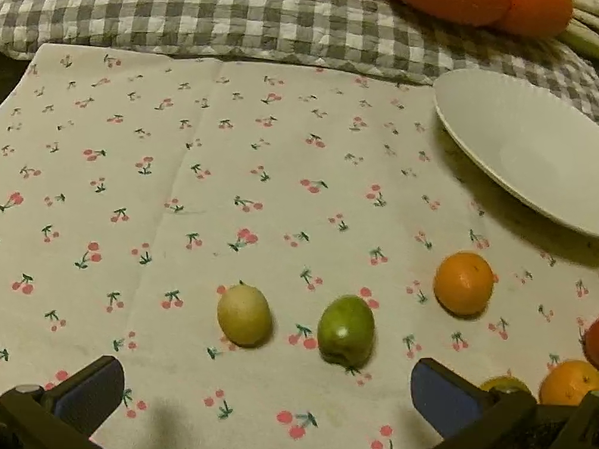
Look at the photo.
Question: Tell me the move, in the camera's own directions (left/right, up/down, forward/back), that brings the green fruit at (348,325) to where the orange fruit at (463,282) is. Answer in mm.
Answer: Right 67mm, then up 18mm, then forward 21mm

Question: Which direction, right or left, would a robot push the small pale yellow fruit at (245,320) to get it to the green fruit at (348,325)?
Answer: Right

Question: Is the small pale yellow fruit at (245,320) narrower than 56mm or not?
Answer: Yes

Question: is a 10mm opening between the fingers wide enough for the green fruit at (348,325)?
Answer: No

